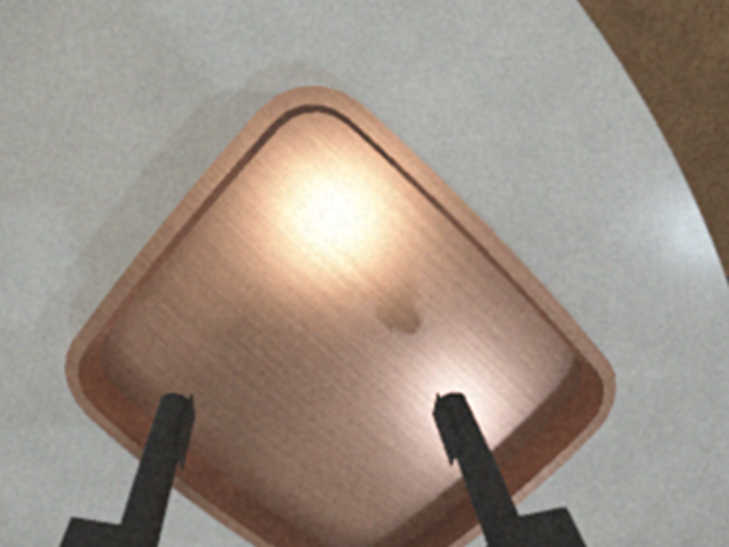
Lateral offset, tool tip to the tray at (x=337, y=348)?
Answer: right 1.1 centimetres
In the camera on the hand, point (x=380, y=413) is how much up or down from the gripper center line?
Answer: down 3.3 centimetres
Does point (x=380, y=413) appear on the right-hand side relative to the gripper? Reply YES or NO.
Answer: YES
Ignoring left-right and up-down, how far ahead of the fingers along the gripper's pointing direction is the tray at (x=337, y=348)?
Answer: 4.2 centimetres
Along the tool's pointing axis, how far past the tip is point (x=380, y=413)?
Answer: 3.3 centimetres
